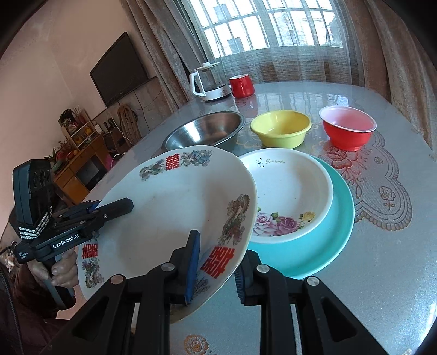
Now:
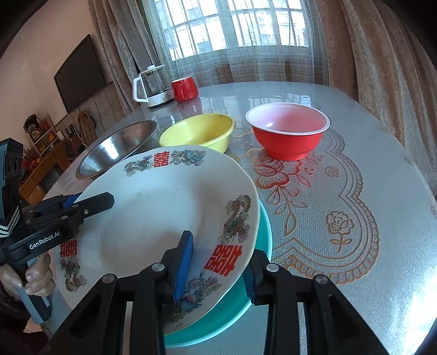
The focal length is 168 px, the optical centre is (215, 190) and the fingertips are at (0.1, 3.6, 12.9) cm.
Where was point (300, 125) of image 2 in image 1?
[354, 124]
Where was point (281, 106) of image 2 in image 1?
[339, 108]
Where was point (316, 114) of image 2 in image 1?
[365, 116]
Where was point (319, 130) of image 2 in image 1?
[370, 130]
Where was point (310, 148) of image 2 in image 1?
[363, 143]
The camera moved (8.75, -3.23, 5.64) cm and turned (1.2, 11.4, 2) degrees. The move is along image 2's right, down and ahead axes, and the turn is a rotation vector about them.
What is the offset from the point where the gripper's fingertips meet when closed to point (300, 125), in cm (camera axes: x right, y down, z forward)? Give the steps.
Match in image 1: (354, 124)
Lens distortion: too large to triangulate
Depth: about 22.0 cm
Right of the camera: about 13.2 cm
Down from the camera: about -10.0 cm
From the fingertips = (right, down, depth) - fingertips = (13.2, -10.0, 22.0) - (0.1, 3.6, 12.9) = (13.1, -13.6, 9.1) cm
Between the fingers? no
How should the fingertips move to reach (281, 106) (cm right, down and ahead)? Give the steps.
Match in image 1: (339, 108)
Lens distortion: too large to triangulate
Depth: about 22.7 cm
Right of the camera: about 10.6 cm
Down from the camera: about -13.3 cm
From the fingertips = (right, down, depth) - fingertips = (10.6, -13.3, 22.7) - (0.1, 3.6, 12.9) = (10.5, -16.9, 9.8) cm
Between the fingers? no
